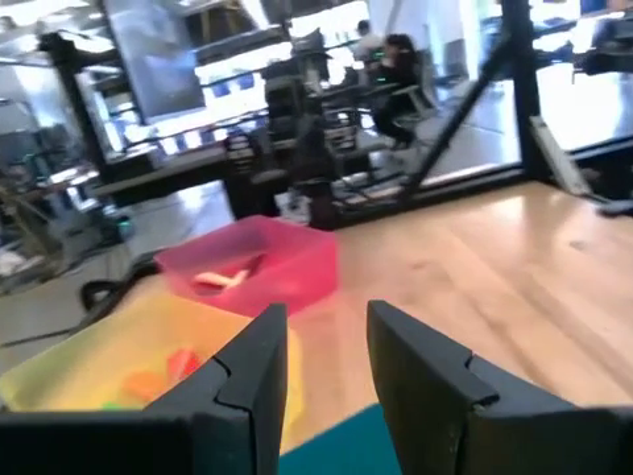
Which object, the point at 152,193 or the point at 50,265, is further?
the point at 50,265

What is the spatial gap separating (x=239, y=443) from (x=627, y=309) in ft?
1.415

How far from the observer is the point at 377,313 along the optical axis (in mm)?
99

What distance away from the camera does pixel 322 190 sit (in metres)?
0.782

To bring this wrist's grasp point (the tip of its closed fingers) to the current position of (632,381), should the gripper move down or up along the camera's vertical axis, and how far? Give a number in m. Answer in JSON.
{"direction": "down", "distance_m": 0.078}

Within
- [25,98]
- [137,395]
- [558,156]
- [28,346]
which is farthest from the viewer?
[25,98]

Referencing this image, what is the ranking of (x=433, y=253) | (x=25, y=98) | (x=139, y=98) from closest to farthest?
(x=433, y=253) → (x=139, y=98) → (x=25, y=98)

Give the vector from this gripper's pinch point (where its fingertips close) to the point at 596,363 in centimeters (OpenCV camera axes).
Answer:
(20.4, 7.2, 21.7)

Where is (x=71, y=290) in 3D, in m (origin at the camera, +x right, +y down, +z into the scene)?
(-2.191, 0.478, 3.641)

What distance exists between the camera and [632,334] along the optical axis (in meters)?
0.348

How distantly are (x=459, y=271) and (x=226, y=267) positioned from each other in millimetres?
405

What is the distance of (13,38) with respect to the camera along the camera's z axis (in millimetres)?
4322

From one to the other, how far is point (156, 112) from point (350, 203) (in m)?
0.687

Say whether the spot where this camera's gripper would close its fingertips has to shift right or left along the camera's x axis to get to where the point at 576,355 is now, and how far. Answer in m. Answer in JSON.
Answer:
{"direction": "right", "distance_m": 0.197}

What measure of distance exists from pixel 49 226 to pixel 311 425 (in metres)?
5.408

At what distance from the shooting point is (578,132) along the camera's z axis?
2.888 feet

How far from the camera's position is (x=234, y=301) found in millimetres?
475

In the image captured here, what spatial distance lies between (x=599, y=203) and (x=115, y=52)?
1.135 metres

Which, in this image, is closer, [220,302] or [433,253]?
[220,302]

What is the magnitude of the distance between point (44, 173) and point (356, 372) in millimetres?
5387

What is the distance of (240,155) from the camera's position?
592 millimetres

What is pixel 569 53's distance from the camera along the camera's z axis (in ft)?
2.617

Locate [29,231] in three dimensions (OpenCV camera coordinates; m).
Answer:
(-3.327, -0.071, 4.674)

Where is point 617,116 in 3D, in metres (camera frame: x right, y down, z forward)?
(0.586, -0.236, 0.877)

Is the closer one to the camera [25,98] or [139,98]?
[139,98]

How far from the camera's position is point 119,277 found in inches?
29.99

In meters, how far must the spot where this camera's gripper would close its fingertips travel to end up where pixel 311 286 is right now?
0.433
